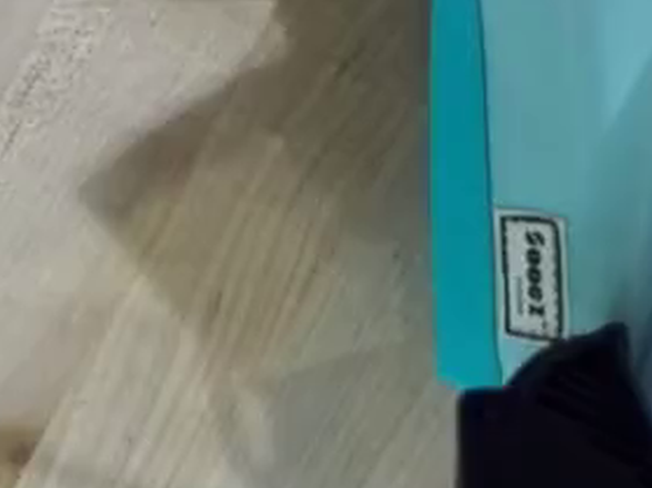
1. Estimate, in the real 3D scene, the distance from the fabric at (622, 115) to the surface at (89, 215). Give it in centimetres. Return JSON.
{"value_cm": 13.9}
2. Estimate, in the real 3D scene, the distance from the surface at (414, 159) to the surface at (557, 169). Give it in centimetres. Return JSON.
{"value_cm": 5.4}
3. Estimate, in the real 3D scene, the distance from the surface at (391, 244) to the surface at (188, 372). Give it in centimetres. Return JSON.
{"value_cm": 6.9}
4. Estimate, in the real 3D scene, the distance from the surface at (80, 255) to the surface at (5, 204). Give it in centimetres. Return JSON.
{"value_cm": 2.2}
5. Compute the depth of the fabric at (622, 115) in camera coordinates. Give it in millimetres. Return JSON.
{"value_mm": 183}
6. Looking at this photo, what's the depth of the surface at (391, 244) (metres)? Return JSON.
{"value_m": 0.249}
